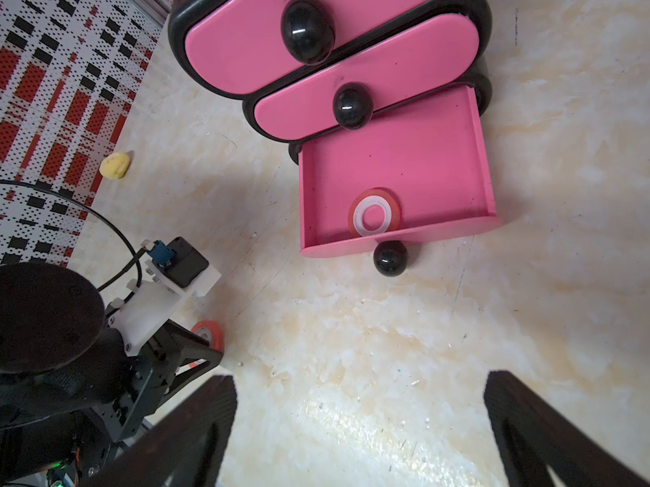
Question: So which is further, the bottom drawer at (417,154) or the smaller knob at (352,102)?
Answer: the bottom drawer

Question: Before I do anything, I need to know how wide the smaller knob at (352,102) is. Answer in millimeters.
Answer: about 29 mm

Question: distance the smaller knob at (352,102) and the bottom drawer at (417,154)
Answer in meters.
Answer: about 0.100 m

